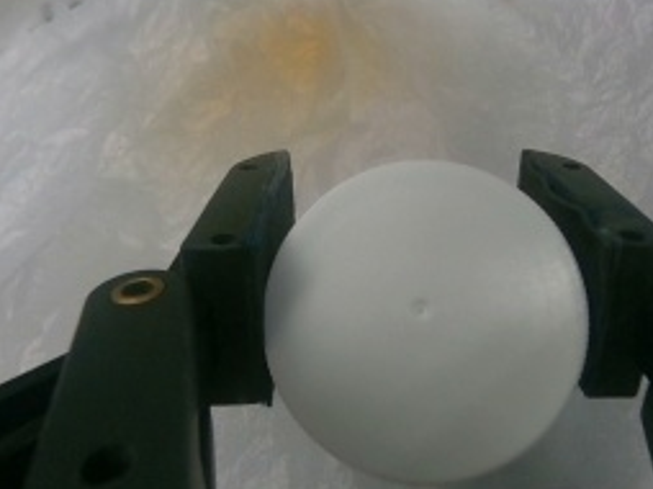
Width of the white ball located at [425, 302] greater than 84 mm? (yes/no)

No.

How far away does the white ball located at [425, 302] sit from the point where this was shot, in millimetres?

Its depth is about 82 mm.

